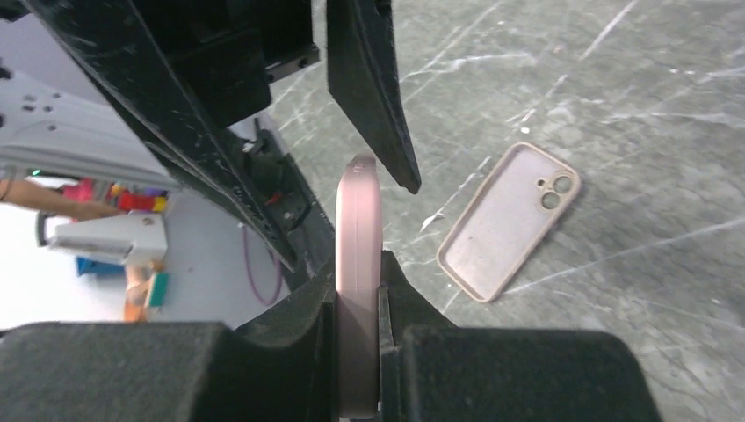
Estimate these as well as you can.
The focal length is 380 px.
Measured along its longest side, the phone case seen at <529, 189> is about 6 inches.
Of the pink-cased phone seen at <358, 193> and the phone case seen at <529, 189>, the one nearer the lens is the pink-cased phone.
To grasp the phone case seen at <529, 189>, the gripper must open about 3 inches.
